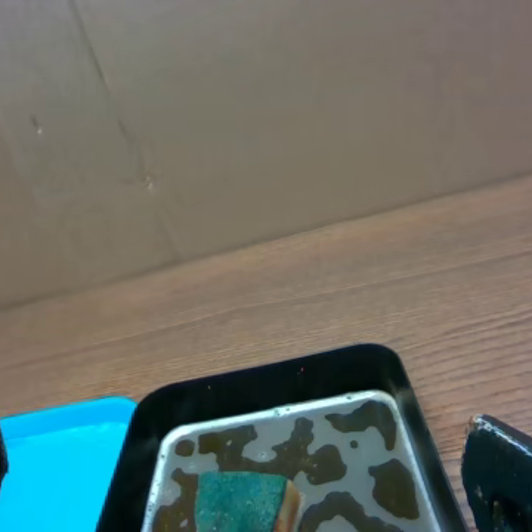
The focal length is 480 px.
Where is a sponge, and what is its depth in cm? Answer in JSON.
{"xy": [246, 501], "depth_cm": 25.7}
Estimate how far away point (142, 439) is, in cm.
33.2
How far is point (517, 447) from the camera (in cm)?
7.7
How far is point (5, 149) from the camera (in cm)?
59.1
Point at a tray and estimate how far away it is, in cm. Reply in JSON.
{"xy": [358, 370], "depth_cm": 32.5}
